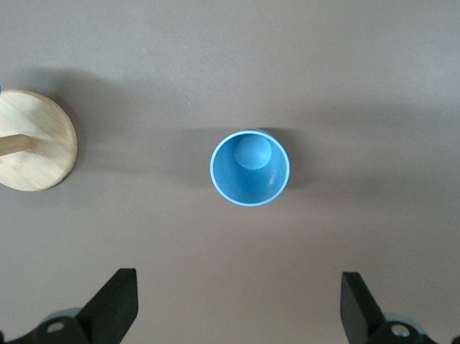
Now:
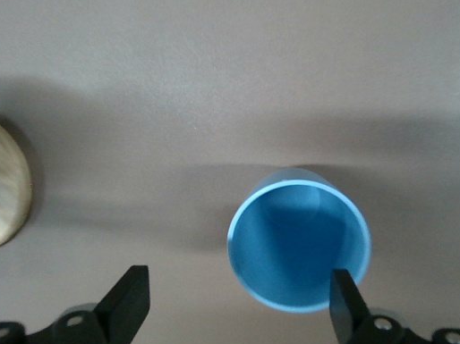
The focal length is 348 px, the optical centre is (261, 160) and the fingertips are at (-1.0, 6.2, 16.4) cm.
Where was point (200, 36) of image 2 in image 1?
[192, 42]
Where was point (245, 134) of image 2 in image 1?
[222, 108]
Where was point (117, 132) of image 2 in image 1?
[136, 107]
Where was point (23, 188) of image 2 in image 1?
[72, 144]
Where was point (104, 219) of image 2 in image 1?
[127, 165]
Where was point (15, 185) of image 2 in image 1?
[67, 142]
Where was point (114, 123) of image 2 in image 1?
[133, 101]
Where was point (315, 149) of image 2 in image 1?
[271, 119]
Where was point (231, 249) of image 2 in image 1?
[212, 173]
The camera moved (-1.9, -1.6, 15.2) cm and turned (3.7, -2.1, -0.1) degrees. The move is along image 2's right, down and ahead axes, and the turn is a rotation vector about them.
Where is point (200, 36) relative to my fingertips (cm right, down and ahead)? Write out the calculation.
Match in image 1: (192, 42)
Lens distortion: small
With the camera's turn undone = (192, 42) rotated by (-3.7, 2.1, 0.1) degrees = (207, 67)
Shift in y = 67 - 36 = 31 px
Pixels from centre = 67 - 160 = -93 px
Depth = (focal length × move down - pixels from centre × move ahead) / shift = (348 × (-1.6) - (-93) × 15.2) / 31 = (-556.8 - (-1413.6)) / 31 = 856.8 / 31 = 27.6 cm
Right of the camera = (x - centre x) × depth / focal length = (200 - 261) × 27.6 / 348 = -4.8 cm
Down from the camera = (y - centre y) × depth / focal length = (36 - 160) × 27.6 / 348 = -9.8 cm
From the fingertips = (right, down, depth) - fingertips = (-4.8, -9.8, 27.6) - (-1.0, 6.2, 16.4) = (-3.8, -16.0, 11.2) cm
If I closed now, would that point be between the fingertips? no
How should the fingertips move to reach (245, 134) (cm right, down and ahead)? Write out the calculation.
Match in image 1: (222, 108)
Lens distortion: small, but the parallax is too slight for a reliable depth
Depth ≈ 29.0 cm
Right of the camera = (x - centre x) × depth / focal length = (245 - 261) × 29.0 / 348 = -1.3 cm
Down from the camera = (y - centre y) × depth / focal length = (134 - 160) × 29.0 / 348 = -2.2 cm
From the fingertips = (right, down, depth) - fingertips = (-1.3, -2.2, 29.0) - (-1.0, 6.2, 16.4) = (-0.3, -8.4, 12.6) cm
If I closed now, would that point be between the fingertips? no
